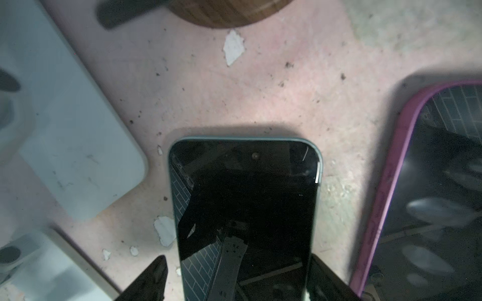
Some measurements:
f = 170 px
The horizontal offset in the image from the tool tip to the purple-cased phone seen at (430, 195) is 7.8 cm to the right.
